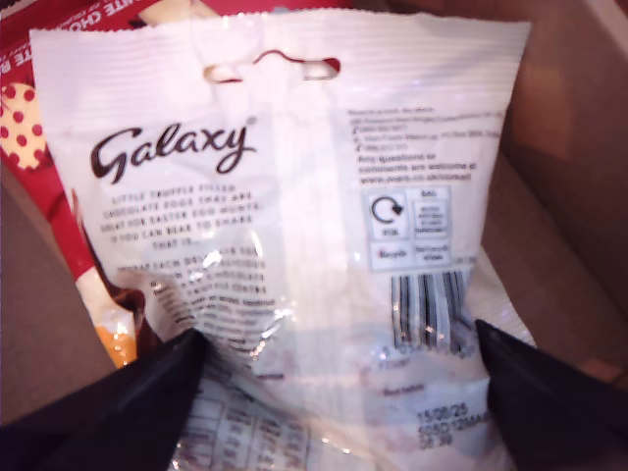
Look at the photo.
The surface at (45, 296) from the surface at (335, 402), distance?
Close to 10.3cm.
What distance is the surface at (537, 225) from the camera at?
Roughly 14.6cm.
how far between the surface at (94, 388) and the surface at (312, 269)
My estimate is 5.3cm.
Estimate the true distance between the surface at (358, 317) and the surface at (537, 225).
8.0cm or so.
Tell me if the surface at (312, 269) is nearer to the camera than 13cm. Write 1 for yes and 0 for no.
1
